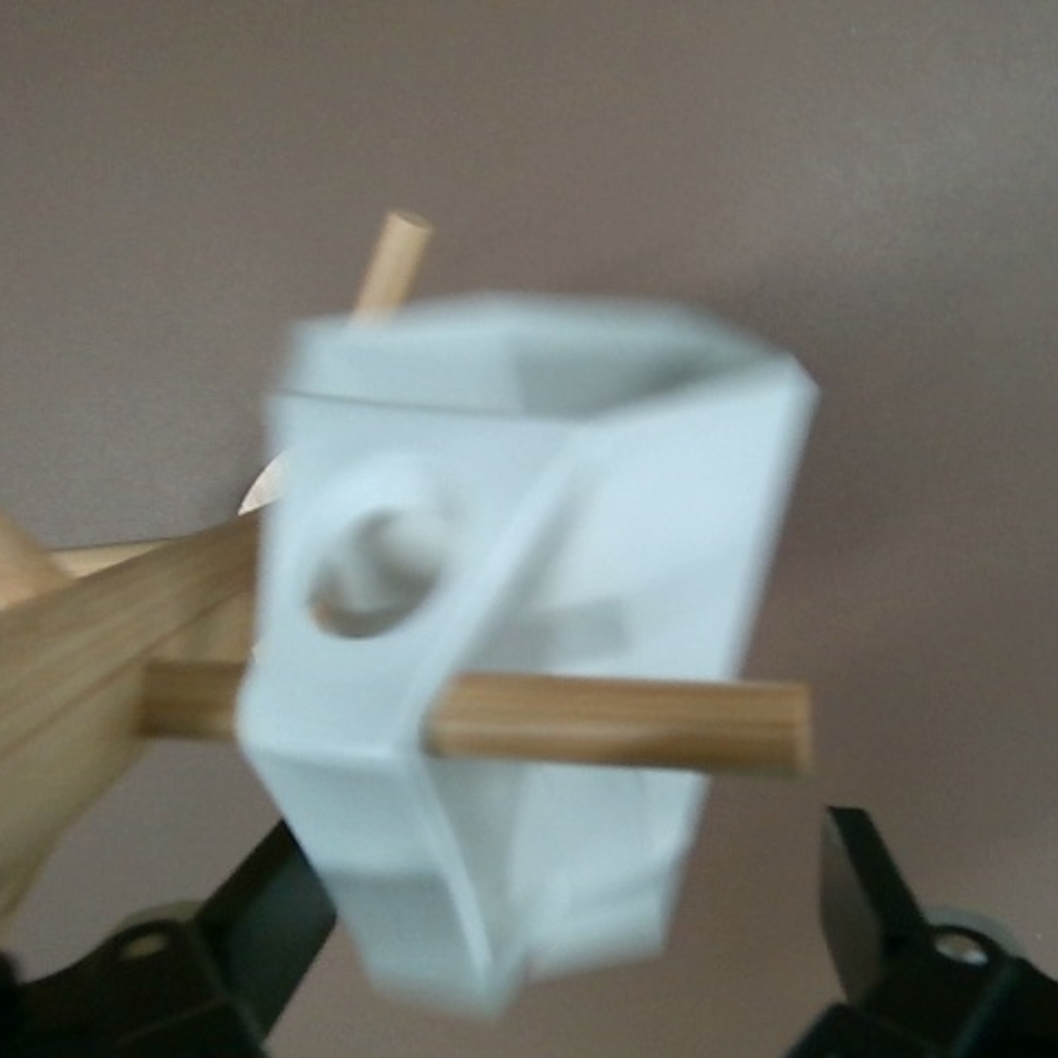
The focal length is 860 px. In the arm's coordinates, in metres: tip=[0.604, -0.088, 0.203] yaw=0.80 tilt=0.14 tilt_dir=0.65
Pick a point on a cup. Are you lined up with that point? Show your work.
Cup: pixel (571, 856)
Going straight down, the gripper lands at: (579, 861)
Offset right in the picture ~ -0.002 m
Offset up in the picture ~ 0.006 m
Picture right, in the arm's axes = (cos(yaw), sin(yaw)) = (cos(0.80), sin(0.80)) = (0.697, 0.717)
Picture up, in the arm's axes = (-sin(yaw), cos(yaw)) = (-0.717, 0.697)
Move = offset right * picture right + offset up * picture up = -0.002 * (0.697, 0.717) + 0.006 * (-0.717, 0.697) = (-0.006, 0.003) m
Target = tip + move = (0.604, -0.088) + (-0.006, 0.003) = (0.598, -0.085) m
Distance to move = sqrt((-0.006)**2 + 0.003**2) = 0.007 m
Lined up (within 0.02 m)? 0.007 < 0.02, so yes
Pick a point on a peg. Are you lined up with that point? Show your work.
Peg: pixel (627, 724)
Going straight down, the gripper lands at: (579, 861)
Offset right in the picture ~ 0.001 m
Offset up in the picture ~ 0.049 m
Picture right, in the arm's axes = (cos(yaw), sin(yaw)) = (cos(0.80), sin(0.80)) = (0.697, 0.717)
Picture up, in the arm's axes = (-sin(yaw), cos(yaw)) = (-0.717, 0.697)
Move = offset right * picture right + offset up * picture up = 0.001 * (0.697, 0.717) + 0.049 * (-0.717, 0.697) = (-0.034, 0.035) m
Target = tip + move = (0.604, -0.088) + (-0.034, 0.035) = (0.570, -0.053) m
Distance to move = sqrt((-0.034)**2 + 0.035**2) = 0.049 m
Lined up (within 0.02 m)? 0.049 >= 0.02, so no
